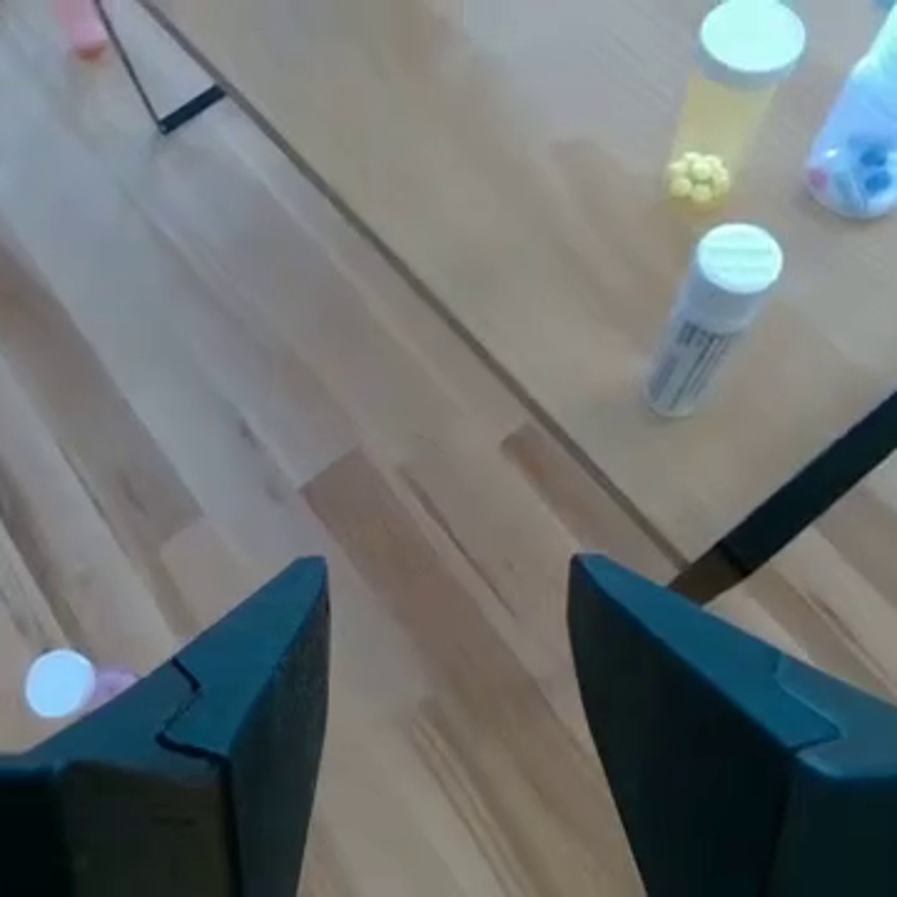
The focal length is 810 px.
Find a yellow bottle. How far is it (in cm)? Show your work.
Location: (713, 140)
Endpoints: (692, 81), (762, 118)
Apparent size = √((762 − 692)² + (118 − 81)²) = 79 px
True size ≈ 2.3 cm
Depth = focal length × true size / apparent size = 810 × 2.3 / 79 = 23.6 cm
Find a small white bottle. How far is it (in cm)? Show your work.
Location: (736, 265)
Endpoints: (676, 300), (737, 337)
Apparent size = √((737 − 676)² + (337 − 300)²) = 71 px
True size ≈ 1.7 cm
Depth = focal length × true size / apparent size = 810 × 1.7 / 71 = 19.4 cm
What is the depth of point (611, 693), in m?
0.090
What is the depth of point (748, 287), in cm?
17.6
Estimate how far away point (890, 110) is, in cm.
22.3
